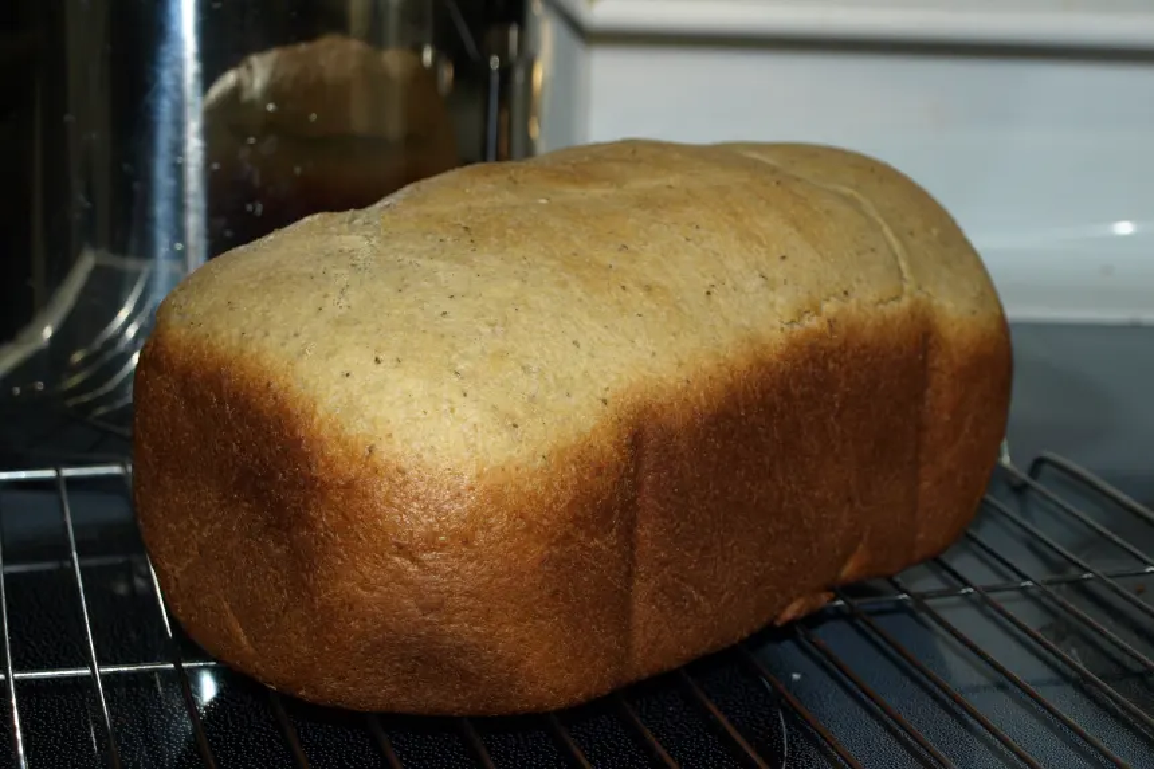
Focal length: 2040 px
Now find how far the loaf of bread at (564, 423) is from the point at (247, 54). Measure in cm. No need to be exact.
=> Around 18 cm.
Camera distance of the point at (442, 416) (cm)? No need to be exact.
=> The camera is 43 cm from the point at (442, 416).
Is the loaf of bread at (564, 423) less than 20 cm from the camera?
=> No.
